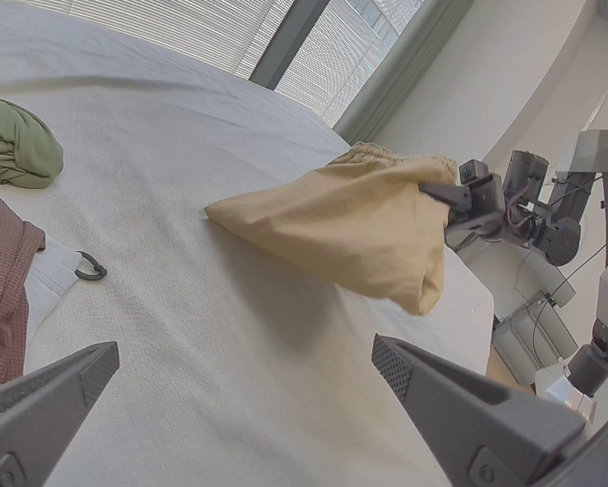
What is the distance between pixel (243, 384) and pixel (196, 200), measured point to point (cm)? Roughly 22.4 cm in a straight line.
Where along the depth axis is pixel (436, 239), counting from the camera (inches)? 10.1 in.
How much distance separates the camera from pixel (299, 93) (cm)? It's roughly 155.0 cm from the lens.
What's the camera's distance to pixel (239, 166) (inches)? Around 18.0 in.
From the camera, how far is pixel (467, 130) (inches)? The camera is 68.6 in from pixel (467, 130).
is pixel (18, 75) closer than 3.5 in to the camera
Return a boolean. false
